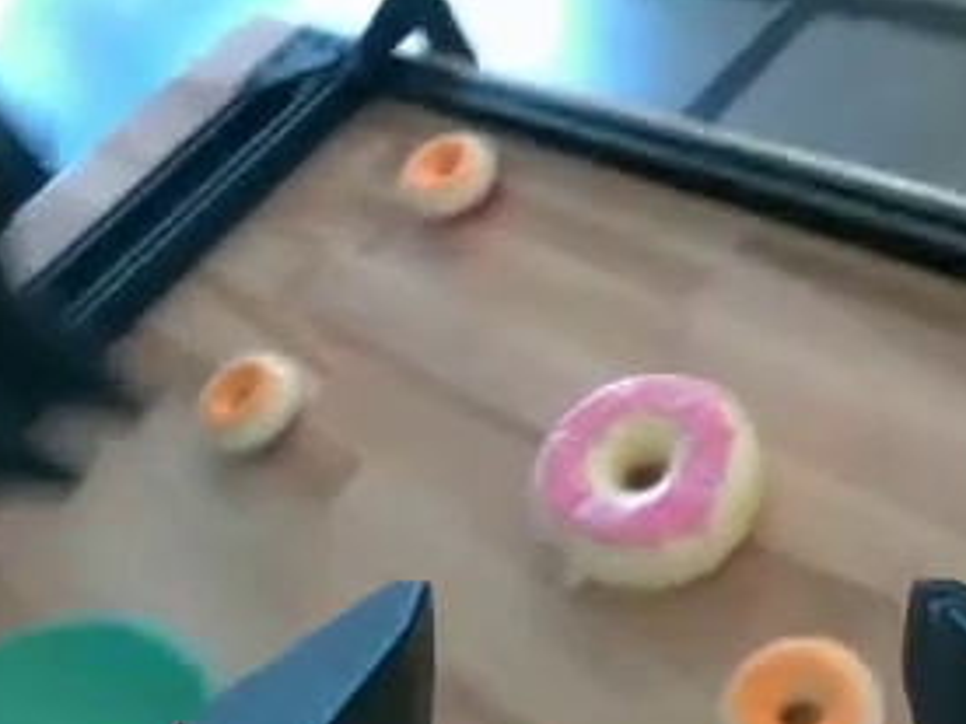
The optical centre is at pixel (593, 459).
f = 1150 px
- Where in 3D space is the red sprinkled icing, relative to the camera? Use the camera axes x right, y down, z forward and give the answer in millimetres.
= (21, 23, 379)
